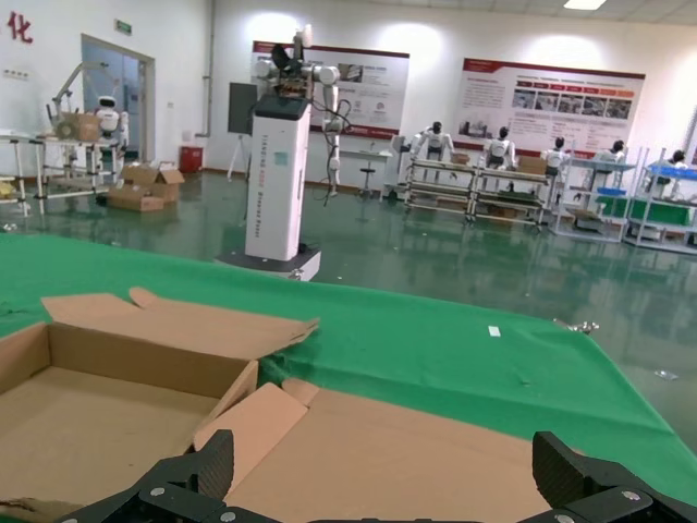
### What is the depth value of the spot at pixel [673, 243]?
17.5 ft from the camera.

### What is the depth value of the spot at pixel [433, 332]?
2.2 ft from the camera.

### What is the depth value of the spot at pixel [346, 202]?
19.7 ft from the camera.

### What is the depth value of the lid at [414, 447]?
1.4 ft from the camera.

